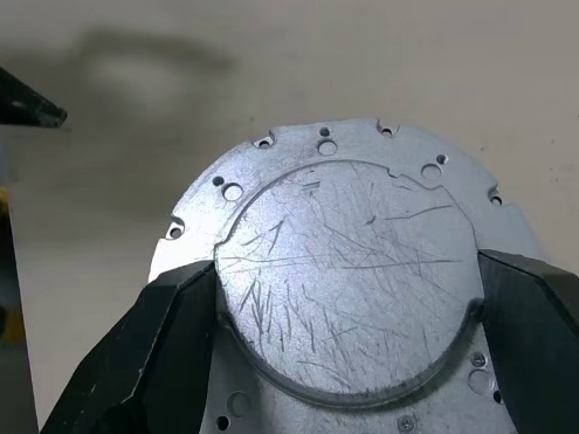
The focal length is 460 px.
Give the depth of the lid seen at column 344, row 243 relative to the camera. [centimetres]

It's about 9.9 centimetres away.

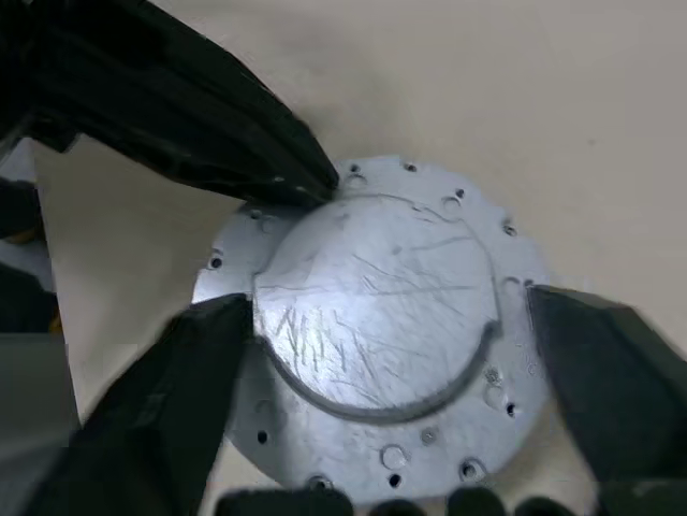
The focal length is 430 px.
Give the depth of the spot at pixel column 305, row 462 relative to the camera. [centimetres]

It's about 8.9 centimetres away.

